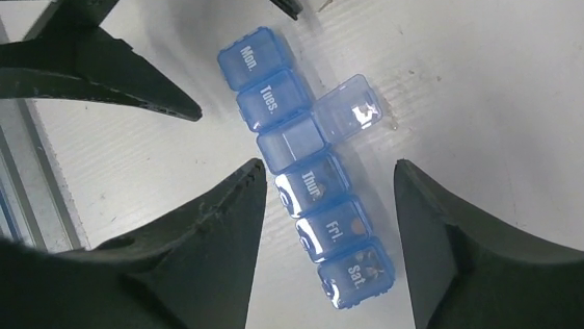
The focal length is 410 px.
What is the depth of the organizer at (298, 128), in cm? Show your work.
True size ≈ 16.1 cm
Edge pixels: (275, 33), (392, 283)
Size in the image = √((392 - 275)² + (283 - 33)²) = 276 px
Depth = focal length · true size / size in the image = 410 · 16.1 / 276 = 23.9 cm
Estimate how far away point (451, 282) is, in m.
0.08
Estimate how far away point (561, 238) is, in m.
0.23
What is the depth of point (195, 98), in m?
0.28
